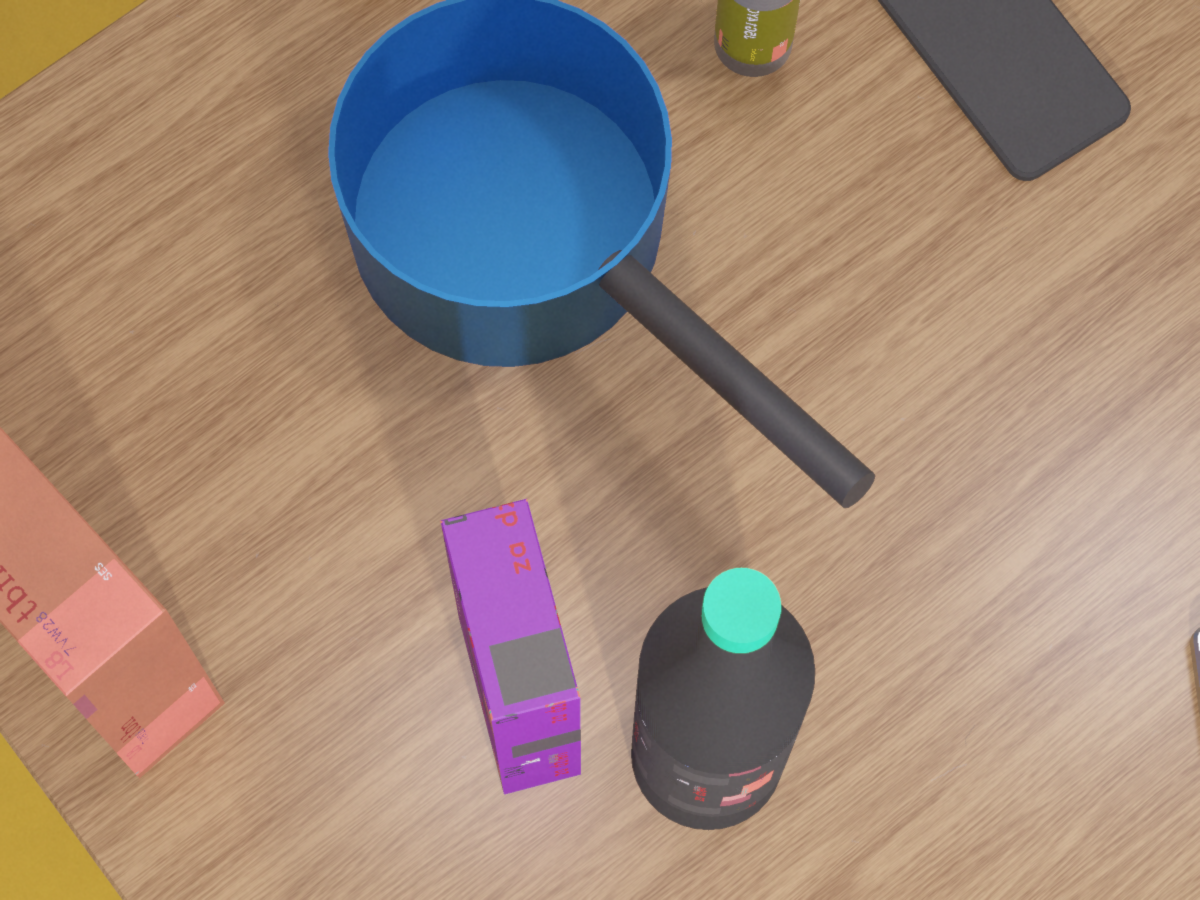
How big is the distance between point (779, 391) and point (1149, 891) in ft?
1.009

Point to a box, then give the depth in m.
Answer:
(515,645), 1.126 m

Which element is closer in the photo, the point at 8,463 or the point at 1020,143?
the point at 8,463

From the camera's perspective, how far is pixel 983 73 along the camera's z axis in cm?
139.9

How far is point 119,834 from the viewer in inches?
50.47

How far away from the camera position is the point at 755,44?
1.370m

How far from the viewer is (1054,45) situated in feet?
4.608

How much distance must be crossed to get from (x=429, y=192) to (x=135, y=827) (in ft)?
1.193

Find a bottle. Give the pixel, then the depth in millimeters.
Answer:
(719, 701), 1076 millimeters

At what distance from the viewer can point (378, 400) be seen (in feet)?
4.431

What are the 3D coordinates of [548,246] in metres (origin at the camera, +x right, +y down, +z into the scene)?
(-0.027, -0.107, 1.372)

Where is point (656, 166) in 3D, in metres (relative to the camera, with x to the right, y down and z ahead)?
(0.029, -0.147, 1.351)

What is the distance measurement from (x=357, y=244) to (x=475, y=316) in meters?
0.069

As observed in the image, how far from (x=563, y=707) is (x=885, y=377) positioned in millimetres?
317

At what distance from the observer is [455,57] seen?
4.485 feet

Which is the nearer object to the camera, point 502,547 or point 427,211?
point 502,547

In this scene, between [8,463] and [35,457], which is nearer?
[8,463]

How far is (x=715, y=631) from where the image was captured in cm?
100.5

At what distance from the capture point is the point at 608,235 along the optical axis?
1375 mm
